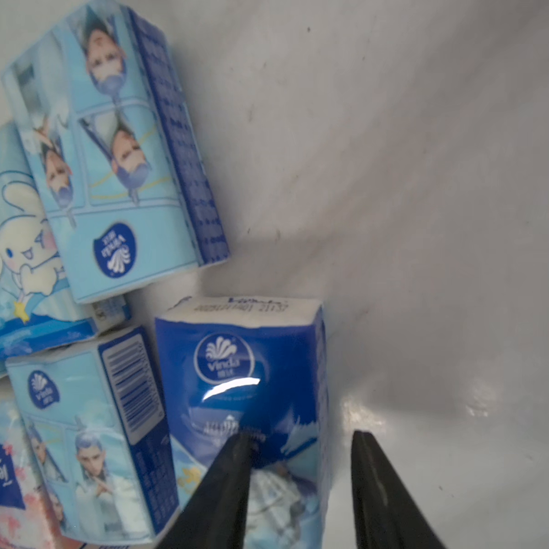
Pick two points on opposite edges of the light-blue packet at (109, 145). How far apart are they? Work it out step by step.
Actual span ≈ 5.2 cm
Edge pixels: (32, 170), (189, 120)
Span in the image = √((189 − 32)² + (170 − 120)²) = 165 px
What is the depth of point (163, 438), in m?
0.13
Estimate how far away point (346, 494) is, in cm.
11.6
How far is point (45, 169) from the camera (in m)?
0.10
